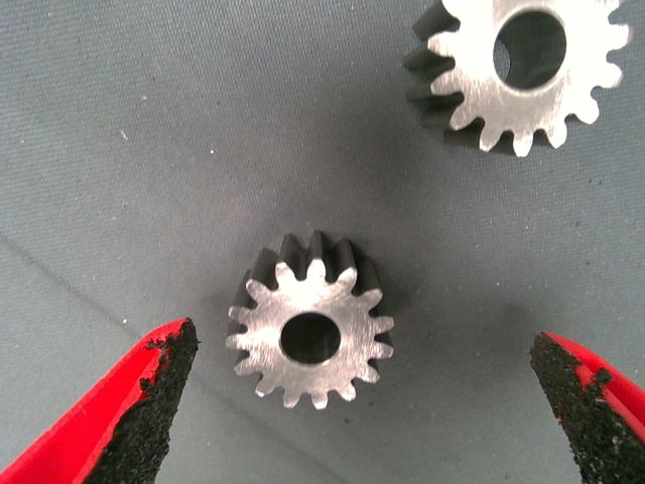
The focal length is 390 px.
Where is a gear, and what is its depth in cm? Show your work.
Pixel: (300, 287)
Edge pixels: (230, 347), (381, 297)
Span in pixels = sqrt((381 - 230)^2 + (347 - 297)^2) = 159 px
Physical span ≈ 3.9 cm
Distance = focal length * physical span / span in pixels = 390 * 3.9 / 159 = 9.6 cm
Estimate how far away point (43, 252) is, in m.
0.112
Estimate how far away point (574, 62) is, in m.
0.078
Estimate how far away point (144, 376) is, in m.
0.073
